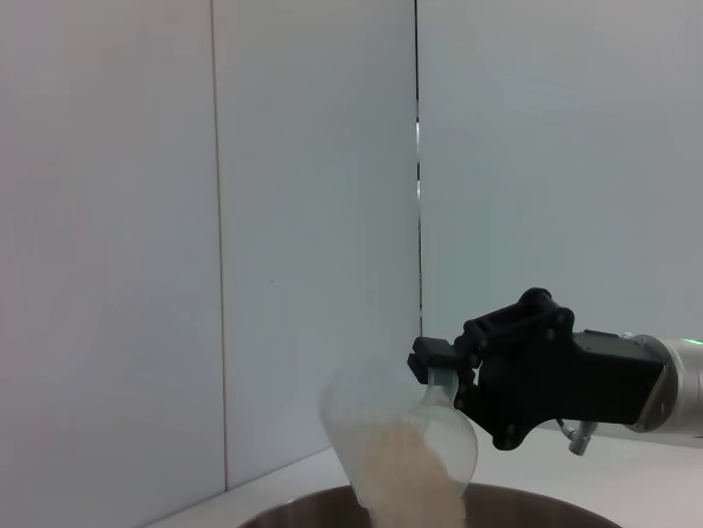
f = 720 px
Report the depth value at pixel <665, 256>.
Close to 875mm.
How far from pixel <692, 513> is pixel <630, 445>?
Close to 217mm.
Judging by depth only, is pixel <127, 19> nearer to the viewer than pixel <697, 231>?
yep
How far from the camera would you say pixel <630, 445> is?
Its depth is about 852mm.
Is it the case that pixel <692, 513> is closer to the camera than pixel <351, 65>?
yep
Report the depth value at pixel <411, 77>.
Roughly 1053mm.
Measure how far pixel <127, 19> and pixel <351, 65> are from each other.
About 352mm apart.
